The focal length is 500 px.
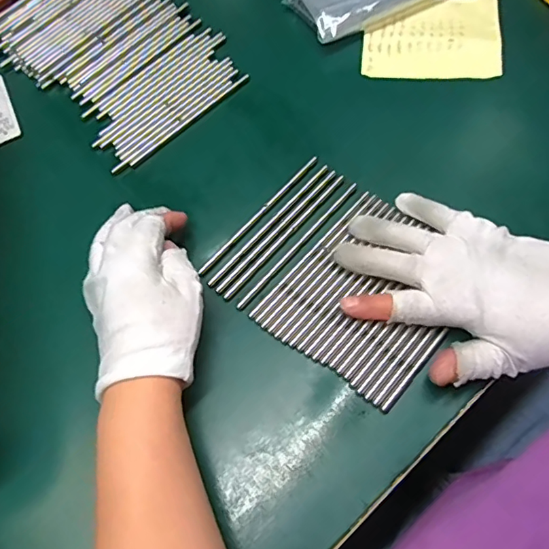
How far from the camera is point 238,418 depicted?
1.074 ft

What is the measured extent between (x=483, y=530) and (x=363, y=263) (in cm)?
17.4

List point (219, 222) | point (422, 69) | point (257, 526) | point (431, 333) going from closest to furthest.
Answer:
1. point (257, 526)
2. point (431, 333)
3. point (219, 222)
4. point (422, 69)

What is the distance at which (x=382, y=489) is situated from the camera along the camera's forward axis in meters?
0.303

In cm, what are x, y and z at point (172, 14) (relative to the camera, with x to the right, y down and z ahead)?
(-10.1, -25.7, 48.9)

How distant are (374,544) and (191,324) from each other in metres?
0.333

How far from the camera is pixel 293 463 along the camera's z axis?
0.313 meters

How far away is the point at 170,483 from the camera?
0.276 m

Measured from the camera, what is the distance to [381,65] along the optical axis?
447mm

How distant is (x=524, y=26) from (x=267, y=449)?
43.4 centimetres

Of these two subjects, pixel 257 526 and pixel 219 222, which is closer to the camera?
pixel 257 526

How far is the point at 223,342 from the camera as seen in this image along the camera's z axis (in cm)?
34.9

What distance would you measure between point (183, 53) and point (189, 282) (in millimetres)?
267

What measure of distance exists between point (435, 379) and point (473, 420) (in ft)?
0.761

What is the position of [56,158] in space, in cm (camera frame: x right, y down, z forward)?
(-19.0, -10.1, 43.2)

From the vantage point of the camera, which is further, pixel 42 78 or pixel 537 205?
pixel 537 205

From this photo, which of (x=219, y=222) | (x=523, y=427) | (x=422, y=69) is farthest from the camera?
(x=523, y=427)

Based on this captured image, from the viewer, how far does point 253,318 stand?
1.162 feet

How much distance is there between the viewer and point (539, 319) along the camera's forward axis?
0.961 feet

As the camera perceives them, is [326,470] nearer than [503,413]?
Yes

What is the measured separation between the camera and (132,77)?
0.461 m

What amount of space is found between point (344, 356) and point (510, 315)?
10.6 centimetres

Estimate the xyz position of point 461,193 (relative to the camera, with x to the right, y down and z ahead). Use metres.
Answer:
(0.208, -0.090, 0.552)
